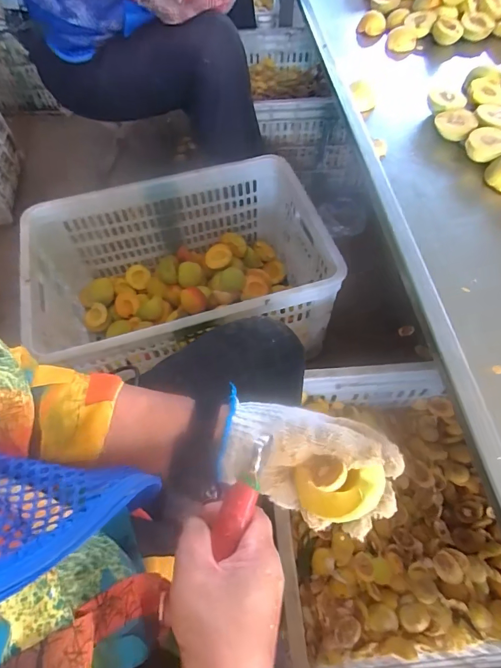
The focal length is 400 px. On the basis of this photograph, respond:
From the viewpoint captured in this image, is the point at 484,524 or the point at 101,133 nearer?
the point at 484,524

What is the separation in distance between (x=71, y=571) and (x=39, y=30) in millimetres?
1006

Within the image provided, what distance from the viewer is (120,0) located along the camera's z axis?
726mm

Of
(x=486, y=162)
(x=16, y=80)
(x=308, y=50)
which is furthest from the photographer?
(x=16, y=80)

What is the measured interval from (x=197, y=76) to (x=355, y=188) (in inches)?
22.11

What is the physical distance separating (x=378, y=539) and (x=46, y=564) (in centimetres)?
46.6

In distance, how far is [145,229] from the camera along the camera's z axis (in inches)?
33.72

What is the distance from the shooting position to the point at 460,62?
0.752 metres

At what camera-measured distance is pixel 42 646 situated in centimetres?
17.6

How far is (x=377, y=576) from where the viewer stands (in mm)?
492

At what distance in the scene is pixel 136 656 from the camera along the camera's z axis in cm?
21.8

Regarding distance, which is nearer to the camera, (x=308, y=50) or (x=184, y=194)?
(x=184, y=194)

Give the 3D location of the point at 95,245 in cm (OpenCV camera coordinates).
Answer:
(-33.6, -19.2, 85.6)

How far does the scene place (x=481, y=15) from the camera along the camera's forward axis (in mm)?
752

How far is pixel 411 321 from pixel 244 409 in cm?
68.2

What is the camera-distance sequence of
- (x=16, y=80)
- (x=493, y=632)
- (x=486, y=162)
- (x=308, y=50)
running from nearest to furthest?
(x=493, y=632)
(x=486, y=162)
(x=308, y=50)
(x=16, y=80)

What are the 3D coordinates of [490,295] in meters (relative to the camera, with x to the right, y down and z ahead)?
(0.280, -0.045, 0.463)

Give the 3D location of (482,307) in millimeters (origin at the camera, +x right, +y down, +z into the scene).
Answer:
(272, -31, 465)

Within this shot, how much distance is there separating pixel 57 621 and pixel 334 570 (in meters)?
0.386

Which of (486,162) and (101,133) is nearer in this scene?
(486,162)

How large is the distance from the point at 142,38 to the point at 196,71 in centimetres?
13.0

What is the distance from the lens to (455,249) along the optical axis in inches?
19.54

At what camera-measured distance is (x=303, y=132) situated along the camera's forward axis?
0.990 meters
